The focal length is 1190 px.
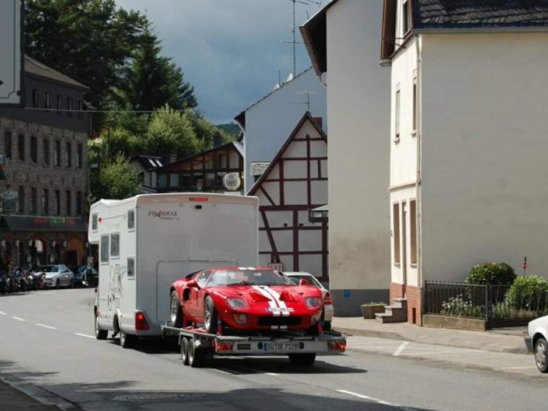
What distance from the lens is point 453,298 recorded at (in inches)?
1166

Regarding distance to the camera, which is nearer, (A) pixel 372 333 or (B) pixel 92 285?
(A) pixel 372 333

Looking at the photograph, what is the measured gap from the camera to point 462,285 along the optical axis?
28820mm

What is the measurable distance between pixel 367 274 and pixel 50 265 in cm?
4042

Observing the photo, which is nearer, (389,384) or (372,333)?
(389,384)

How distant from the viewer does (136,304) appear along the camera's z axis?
23.1 metres

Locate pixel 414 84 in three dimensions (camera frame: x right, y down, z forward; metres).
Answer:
(3.84, -3.29, 32.57)

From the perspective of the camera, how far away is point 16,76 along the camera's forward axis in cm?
1294

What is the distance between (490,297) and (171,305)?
8941 millimetres

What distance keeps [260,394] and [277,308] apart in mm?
3289

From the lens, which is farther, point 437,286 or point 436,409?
point 437,286

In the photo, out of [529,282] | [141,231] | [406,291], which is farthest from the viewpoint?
[406,291]

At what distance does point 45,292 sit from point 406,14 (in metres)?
37.8

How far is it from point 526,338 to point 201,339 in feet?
17.5

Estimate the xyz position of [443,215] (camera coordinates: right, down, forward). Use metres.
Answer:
(4.43, 0.26, 31.14)

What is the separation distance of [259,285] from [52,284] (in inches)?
2166

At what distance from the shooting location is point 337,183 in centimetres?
3966

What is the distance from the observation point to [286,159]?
49488 mm

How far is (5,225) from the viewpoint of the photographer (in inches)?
3073

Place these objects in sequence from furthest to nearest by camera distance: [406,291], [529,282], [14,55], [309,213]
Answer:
[309,213]
[406,291]
[529,282]
[14,55]

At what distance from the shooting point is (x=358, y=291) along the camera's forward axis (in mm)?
39039

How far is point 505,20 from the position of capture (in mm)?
31029

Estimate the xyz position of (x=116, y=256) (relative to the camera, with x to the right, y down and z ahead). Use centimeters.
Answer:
(-327, 107, 2469)
